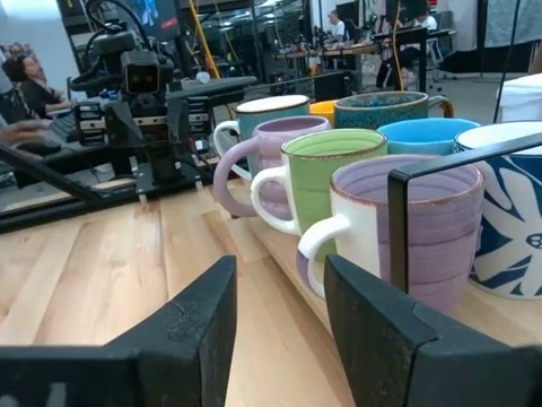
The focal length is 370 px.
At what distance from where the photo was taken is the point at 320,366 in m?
0.29

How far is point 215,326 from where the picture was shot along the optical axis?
2.67 inches

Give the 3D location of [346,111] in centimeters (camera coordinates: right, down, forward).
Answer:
(7.8, -9.7, 39.0)

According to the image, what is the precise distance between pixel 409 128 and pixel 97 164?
0.81 metres

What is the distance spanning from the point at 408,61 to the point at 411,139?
3.90 meters

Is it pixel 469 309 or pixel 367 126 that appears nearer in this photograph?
pixel 469 309

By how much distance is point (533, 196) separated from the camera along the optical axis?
0.22m

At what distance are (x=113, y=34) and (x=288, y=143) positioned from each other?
0.34 metres

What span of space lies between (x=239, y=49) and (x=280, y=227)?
15.925ft

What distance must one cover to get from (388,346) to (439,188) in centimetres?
18.0

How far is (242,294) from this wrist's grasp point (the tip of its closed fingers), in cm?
28.5

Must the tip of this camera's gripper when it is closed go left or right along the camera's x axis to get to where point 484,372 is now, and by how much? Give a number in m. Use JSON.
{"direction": "right", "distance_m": 0.023}

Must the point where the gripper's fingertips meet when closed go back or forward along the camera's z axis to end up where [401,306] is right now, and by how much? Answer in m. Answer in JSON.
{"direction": "back", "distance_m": 0.036}

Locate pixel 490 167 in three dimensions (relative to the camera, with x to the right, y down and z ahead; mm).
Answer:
(134, -22, 231)

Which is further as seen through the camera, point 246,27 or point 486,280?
point 246,27

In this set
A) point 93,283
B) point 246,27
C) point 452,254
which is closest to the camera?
point 452,254

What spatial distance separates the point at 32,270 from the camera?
479mm

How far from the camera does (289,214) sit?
1.131 feet

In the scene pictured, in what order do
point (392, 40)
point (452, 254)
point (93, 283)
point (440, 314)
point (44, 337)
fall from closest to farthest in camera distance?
point (440, 314) → point (452, 254) → point (44, 337) → point (93, 283) → point (392, 40)

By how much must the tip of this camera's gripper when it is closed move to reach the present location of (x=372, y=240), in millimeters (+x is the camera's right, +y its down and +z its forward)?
(51, 1, 95)

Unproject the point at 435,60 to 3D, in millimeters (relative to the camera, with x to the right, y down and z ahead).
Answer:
(1721, -1501, 3935)

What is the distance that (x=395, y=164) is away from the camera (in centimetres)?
26.3

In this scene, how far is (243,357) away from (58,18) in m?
4.66

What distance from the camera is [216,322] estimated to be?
0.07 metres

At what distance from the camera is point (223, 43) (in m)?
4.64

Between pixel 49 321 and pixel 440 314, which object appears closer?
pixel 440 314

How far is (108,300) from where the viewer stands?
0.40 meters
